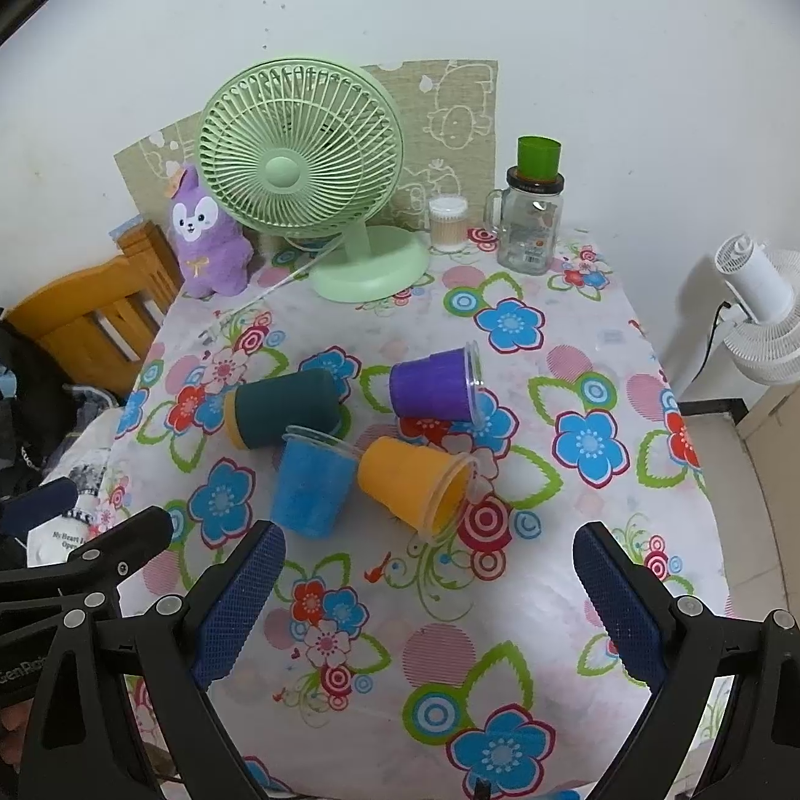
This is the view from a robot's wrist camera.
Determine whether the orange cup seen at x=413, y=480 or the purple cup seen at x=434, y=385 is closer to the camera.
In the depth comparison of the orange cup seen at x=413, y=480 and the purple cup seen at x=434, y=385, the closer one is the orange cup.
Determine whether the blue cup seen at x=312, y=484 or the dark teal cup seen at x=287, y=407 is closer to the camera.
In the depth comparison of the blue cup seen at x=312, y=484 and the dark teal cup seen at x=287, y=407, the closer one is the blue cup.
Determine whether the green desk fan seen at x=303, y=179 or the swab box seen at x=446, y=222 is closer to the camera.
In the depth comparison of the green desk fan seen at x=303, y=179 and the swab box seen at x=446, y=222, the closer one is the green desk fan.
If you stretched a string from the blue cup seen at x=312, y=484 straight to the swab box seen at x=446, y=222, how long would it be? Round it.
distance from the blue cup seen at x=312, y=484 to the swab box seen at x=446, y=222 is roughly 40 cm
